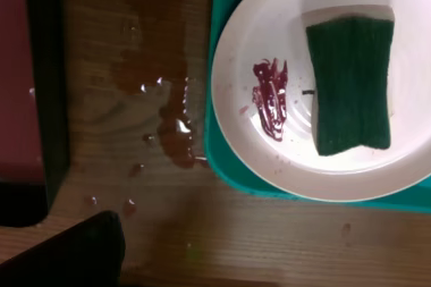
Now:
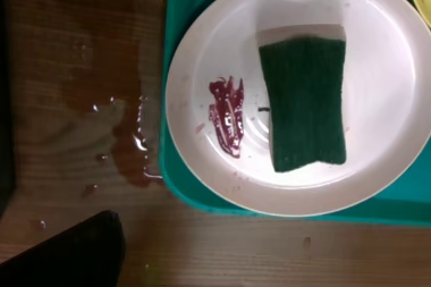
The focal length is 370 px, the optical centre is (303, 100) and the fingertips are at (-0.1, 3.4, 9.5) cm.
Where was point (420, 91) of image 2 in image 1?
out of view
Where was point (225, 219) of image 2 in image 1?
[266, 202]
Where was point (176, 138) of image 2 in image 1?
[220, 120]
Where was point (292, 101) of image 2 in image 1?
[337, 83]
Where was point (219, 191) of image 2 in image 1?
[261, 173]
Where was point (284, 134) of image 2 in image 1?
[328, 116]
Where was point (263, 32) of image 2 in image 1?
[309, 13]
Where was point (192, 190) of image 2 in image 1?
[235, 171]
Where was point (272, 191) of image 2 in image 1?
[314, 175]
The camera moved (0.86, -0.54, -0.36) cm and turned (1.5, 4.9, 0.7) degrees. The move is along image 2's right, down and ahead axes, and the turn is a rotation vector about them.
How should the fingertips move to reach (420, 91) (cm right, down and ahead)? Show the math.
Same point in image 1: out of view, so can't triangulate
Depth ≈ 26.8 cm
Right of the camera = (x - centre x) · depth / focal length = (420 - 303) · 26.8 / 370 = 8.5 cm
Down from the camera = (y - centre y) · depth / focal length = (91 - 100) · 26.8 / 370 = -0.7 cm
From the fingertips = (right, down, depth) - fingertips = (8.5, -0.7, 26.8) - (-0.1, 3.4, 9.5) = (8.6, -4.1, 17.3) cm
Between the fingers? no
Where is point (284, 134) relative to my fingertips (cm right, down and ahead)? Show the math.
Same point in image 1: (328, 116)
Lens distortion: small
Corrected for the turn = (328, 116) rotated by (-1.5, -4.9, -0.7) degrees = (297, 126)
Parallax in x = 297 - 284 = 13 px
Pixels from centre = 297 - 303 = -6 px
Depth = (focal length · move right - pixels from centre · move ahead) / parallax = (370 · 0.86 - (-6) · (-0.36)) / 13 = (318.2 - 2.16) / 13 = 316.04 / 13 = 24.3 cm
Right of the camera = (x - centre x) · depth / focal length = (284 - 303) · 24.3 / 370 = -1.2 cm
Down from the camera = (y - centre y) · depth / focal length = (134 - 100) · 24.3 / 370 = 2.2 cm
From the fingertips = (right, down, depth) - fingertips = (-1.2, 2.2, 24.3) - (-0.1, 3.4, 9.5) = (-1.1, -1.2, 14.8) cm
Between the fingers? no
